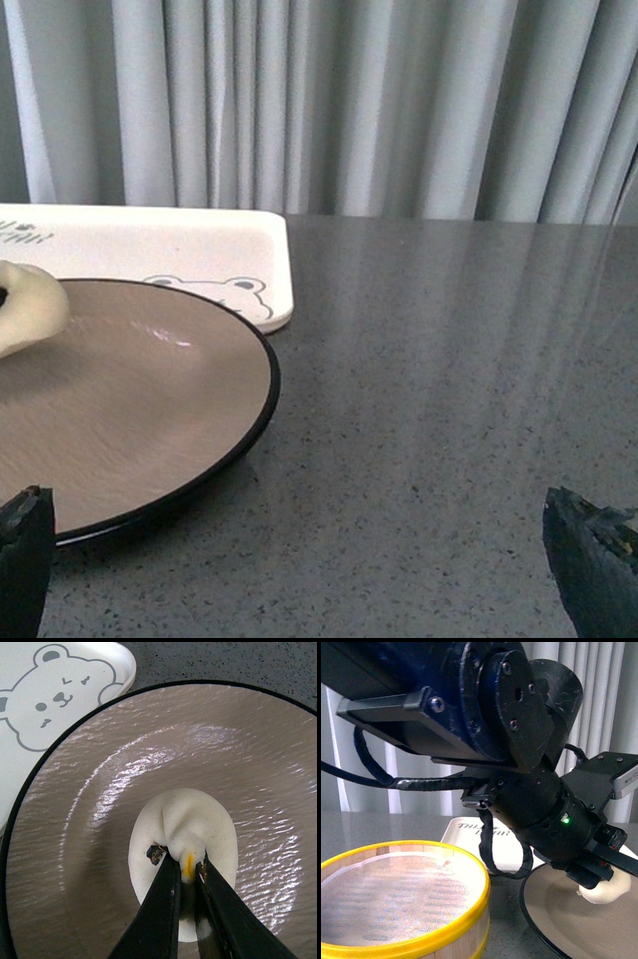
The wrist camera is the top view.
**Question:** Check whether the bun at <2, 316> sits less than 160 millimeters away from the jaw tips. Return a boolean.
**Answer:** false

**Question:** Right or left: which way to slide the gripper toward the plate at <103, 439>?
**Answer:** Easy: left.

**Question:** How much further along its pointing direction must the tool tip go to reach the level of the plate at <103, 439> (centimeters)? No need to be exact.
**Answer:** Roughly 16 centimeters ahead of the tips.

